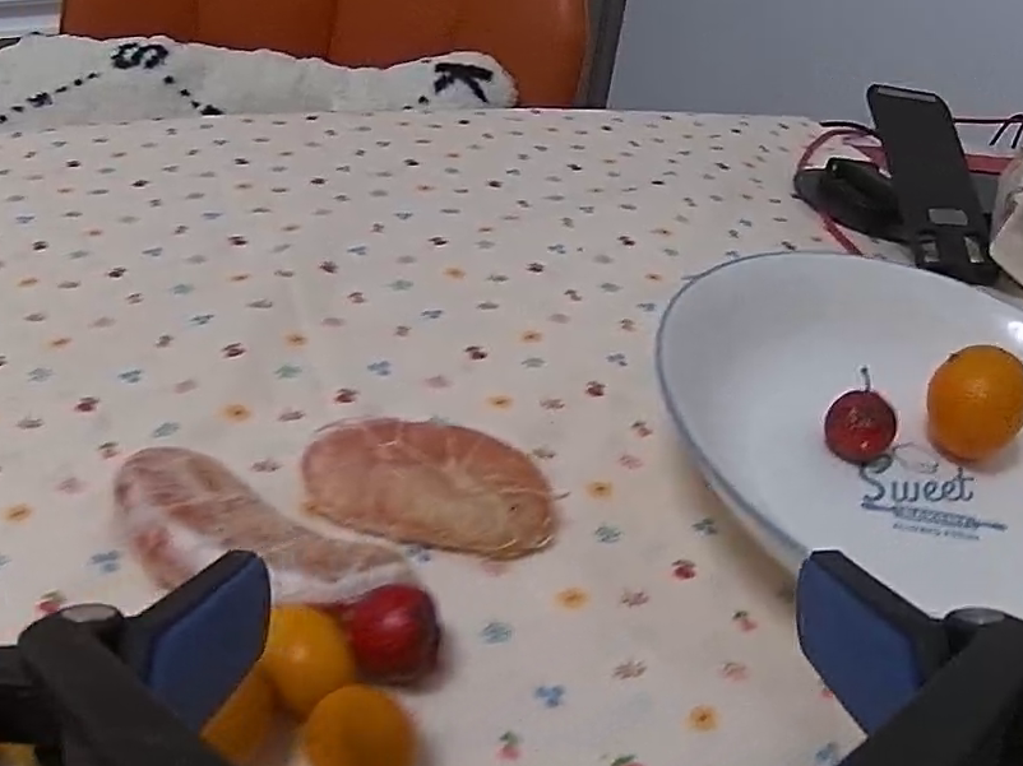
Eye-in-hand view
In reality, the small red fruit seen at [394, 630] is two centimetres wide.
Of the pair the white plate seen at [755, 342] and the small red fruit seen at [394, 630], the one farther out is the white plate.
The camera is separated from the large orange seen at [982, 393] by thirty centimetres.
